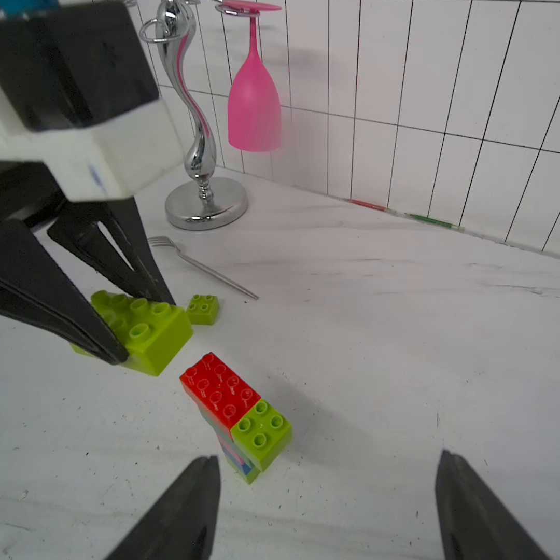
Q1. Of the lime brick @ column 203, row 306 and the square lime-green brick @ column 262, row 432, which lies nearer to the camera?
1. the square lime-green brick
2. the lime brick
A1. 1

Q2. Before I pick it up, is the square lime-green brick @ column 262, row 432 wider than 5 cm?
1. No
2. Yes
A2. 1

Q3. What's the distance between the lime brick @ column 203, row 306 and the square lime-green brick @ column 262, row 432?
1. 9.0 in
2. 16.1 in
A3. 1

